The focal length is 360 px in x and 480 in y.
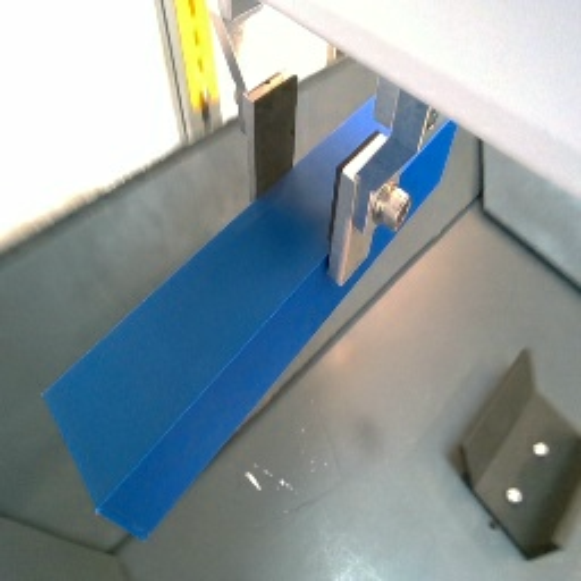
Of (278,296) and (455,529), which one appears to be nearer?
(278,296)

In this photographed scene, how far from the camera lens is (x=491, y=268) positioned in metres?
0.465

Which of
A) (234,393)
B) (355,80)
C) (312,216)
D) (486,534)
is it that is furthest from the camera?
(355,80)

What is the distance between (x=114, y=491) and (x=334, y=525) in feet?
0.840

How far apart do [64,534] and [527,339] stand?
49.5 centimetres

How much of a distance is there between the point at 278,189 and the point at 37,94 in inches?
9.21

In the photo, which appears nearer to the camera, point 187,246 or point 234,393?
point 234,393

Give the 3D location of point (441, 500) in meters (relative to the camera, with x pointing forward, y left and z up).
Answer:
(0.331, -0.148, -0.146)

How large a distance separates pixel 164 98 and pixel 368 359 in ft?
0.968

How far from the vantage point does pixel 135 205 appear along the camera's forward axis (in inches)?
12.15

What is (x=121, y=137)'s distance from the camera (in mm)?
338

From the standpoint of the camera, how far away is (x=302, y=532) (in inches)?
12.51

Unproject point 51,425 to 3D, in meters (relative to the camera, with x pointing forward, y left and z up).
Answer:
(0.282, 0.187, -0.080)

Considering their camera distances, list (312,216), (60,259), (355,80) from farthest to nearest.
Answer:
(355,80) → (60,259) → (312,216)

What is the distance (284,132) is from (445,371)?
311 millimetres

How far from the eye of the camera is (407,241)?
456 mm

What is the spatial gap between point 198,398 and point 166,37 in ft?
0.921

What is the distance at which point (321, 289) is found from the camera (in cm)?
16.6

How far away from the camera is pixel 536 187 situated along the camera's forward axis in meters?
0.455

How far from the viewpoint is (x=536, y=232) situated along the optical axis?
0.466 meters

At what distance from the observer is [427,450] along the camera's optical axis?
353mm

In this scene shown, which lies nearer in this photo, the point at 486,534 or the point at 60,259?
the point at 60,259

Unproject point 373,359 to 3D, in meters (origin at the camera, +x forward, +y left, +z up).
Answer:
(0.401, -0.101, -0.057)
